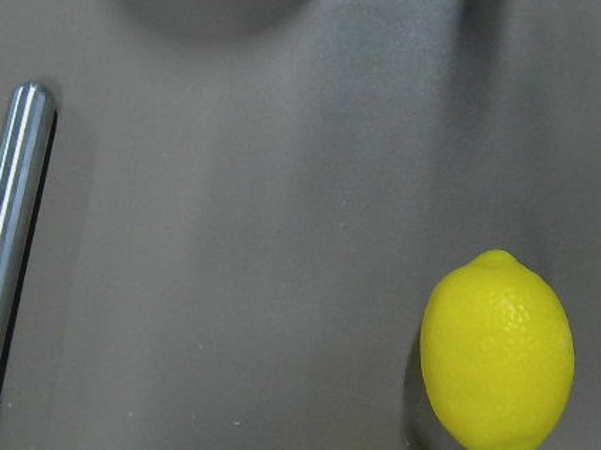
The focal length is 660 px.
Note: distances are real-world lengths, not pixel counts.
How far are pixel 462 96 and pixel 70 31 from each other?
22.7 centimetres

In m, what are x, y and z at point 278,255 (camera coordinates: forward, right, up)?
(0.347, -0.012, -0.016)

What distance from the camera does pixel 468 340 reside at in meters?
0.279

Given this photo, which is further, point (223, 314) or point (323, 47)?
point (323, 47)

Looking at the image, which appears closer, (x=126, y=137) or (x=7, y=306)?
(x=7, y=306)

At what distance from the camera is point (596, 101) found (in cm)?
35.4

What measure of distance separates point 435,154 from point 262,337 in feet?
0.436

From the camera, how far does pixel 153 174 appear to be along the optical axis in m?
0.357

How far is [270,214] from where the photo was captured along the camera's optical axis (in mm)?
351

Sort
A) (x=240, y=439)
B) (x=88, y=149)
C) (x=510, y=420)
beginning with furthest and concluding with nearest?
(x=88, y=149)
(x=240, y=439)
(x=510, y=420)

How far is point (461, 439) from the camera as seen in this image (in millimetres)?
287

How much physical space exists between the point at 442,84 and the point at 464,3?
49mm

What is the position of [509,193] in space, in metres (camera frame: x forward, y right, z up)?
(0.347, 0.108, 0.017)

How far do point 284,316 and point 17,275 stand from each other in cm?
14.3

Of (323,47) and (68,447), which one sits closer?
(68,447)

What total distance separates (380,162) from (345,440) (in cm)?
14.4

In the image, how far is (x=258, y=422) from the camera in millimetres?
333

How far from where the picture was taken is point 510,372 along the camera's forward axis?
0.892 feet

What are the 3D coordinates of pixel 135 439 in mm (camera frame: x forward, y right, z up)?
(334, -84, -110)

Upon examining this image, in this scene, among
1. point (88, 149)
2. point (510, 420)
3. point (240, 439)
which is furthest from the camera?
point (88, 149)

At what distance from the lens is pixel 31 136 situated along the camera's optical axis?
346mm

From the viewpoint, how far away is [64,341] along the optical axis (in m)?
0.344

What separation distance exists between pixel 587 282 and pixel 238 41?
22.5cm
